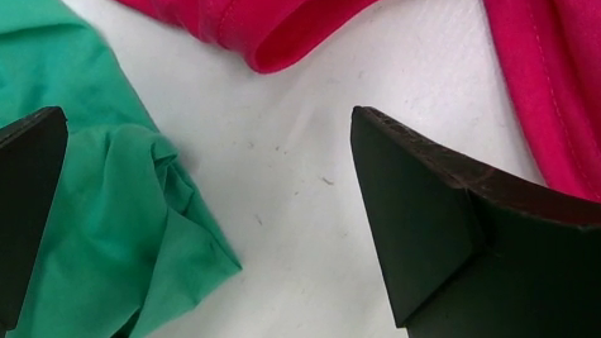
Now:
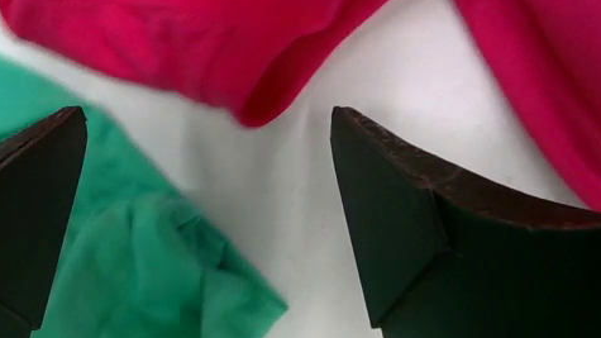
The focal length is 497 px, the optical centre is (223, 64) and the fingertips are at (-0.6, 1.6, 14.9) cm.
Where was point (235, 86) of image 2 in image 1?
[254, 25]
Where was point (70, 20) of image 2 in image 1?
out of view
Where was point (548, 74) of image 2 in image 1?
[558, 77]
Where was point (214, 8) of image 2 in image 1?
out of view
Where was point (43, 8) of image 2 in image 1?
out of view
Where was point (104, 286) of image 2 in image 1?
[62, 206]
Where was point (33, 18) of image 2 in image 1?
out of view
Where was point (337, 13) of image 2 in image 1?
out of view
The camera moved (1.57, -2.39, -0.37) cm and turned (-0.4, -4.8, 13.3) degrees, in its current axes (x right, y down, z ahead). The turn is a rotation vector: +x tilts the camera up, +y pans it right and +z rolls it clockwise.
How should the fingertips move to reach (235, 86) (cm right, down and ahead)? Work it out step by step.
Same point in image 1: (254, 25)
Lens distortion: small
Corrected for the turn = (254, 25) rotated by (0.4, 4.8, -13.3) degrees = (285, 10)
Disparity in y = 10 − 86 = -76 px
Pixels from centre = 10 − 64 = -54 px
Depth = (focal length × move down − pixels from centre × move ahead) / disparity = (497 × (-2.39) − (-54) × (-0.37)) / (-76) = (-1187.83 − 19.98) / (-76) = -1207.81 / (-76) = 15.9 cm
Right of the camera = (x − centre x) × depth / focal length = (235 − 223) × 15.9 / 497 = 0.4 cm
Down from the camera = (y − centre y) × depth / focal length = (86 − 64) × 15.9 / 497 = 0.7 cm
Offset = (right, down, depth) − fingertips = (0.4, 0.7, 15.9) − (-0.6, 1.6, 14.9) = (1.0, -0.9, 1.0) cm
Would the fingertips close on that exact spot? maybe
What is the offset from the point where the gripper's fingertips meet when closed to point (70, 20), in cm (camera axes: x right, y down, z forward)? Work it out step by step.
Same point in image 1: out of view, so can't triangulate
Estimated depth ≈ 19.7 cm
Right of the camera = (x − centre x) × depth / focal length = (70 − 223) × 19.7 / 497 = -6.1 cm
Down from the camera = (y − centre y) × depth / focal length = (20 − 64) × 19.7 / 497 = -1.7 cm
Offset = (right, down, depth) − fingertips = (-6.1, -1.7, 19.7) − (-0.6, 1.6, 14.9) = (-5.5, -3.3, 4.8) cm
Would the fingertips close on that exact spot? no
